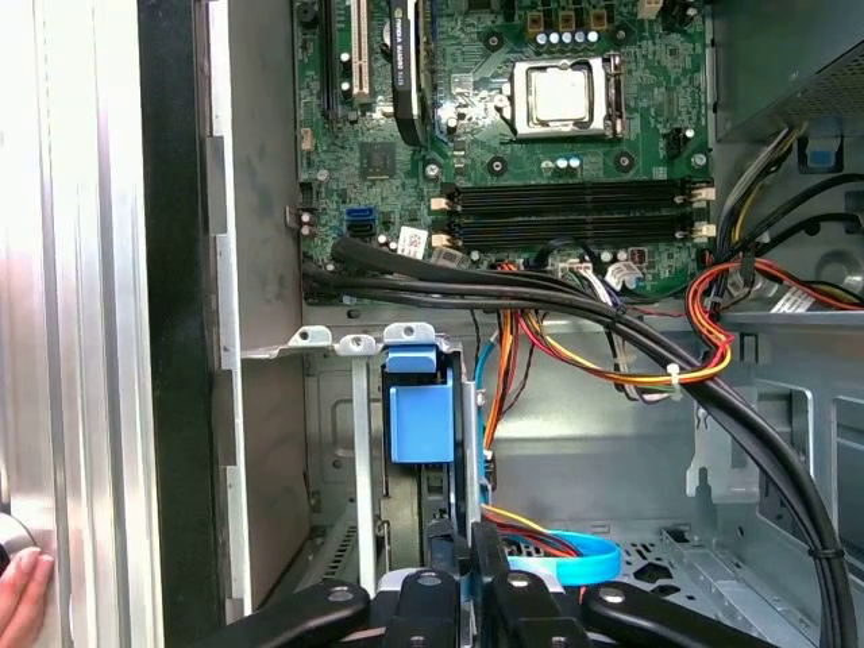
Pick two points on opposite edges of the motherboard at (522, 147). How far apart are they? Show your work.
True span ≈ 24.4 cm
Endpoints: (299, 147), (708, 147)
Apparent span = 708 - 299 = 409 px
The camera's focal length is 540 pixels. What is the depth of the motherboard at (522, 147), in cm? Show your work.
Distance from the camera = focal length * true span / apparent span = 540 * 24.4 / 409 = 32.2 cm
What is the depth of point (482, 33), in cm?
31.8
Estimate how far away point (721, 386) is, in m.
0.23
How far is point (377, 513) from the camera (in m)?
0.19
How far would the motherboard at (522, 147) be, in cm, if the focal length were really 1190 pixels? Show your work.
Distance from the camera = focal length * true span / apparent span = 1190 * 24.4 / 409 = 71.0 cm
